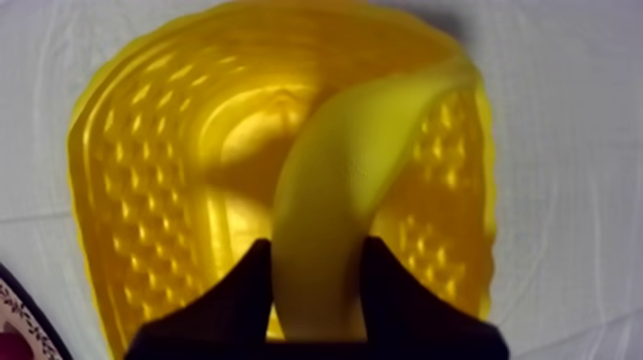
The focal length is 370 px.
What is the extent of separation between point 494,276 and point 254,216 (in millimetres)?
182

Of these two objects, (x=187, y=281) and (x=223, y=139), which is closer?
(x=187, y=281)

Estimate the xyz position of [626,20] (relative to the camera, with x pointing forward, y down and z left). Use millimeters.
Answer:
(238, -147, -269)

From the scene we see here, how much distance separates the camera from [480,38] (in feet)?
0.778

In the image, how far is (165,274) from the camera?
0.616 ft

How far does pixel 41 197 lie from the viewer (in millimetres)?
236

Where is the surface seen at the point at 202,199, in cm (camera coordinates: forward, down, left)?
(22.5, 1.2, 8.2)

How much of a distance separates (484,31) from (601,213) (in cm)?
18.3

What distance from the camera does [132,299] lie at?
16.1 centimetres

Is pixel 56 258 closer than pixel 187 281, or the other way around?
pixel 187 281

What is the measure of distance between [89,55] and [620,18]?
44.7 cm

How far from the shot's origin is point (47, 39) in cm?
22.1

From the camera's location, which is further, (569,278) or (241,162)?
(569,278)

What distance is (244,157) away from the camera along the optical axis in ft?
0.766

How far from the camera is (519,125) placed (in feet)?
0.804

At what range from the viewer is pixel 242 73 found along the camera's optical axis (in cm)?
20.3

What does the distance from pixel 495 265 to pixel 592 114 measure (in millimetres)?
149
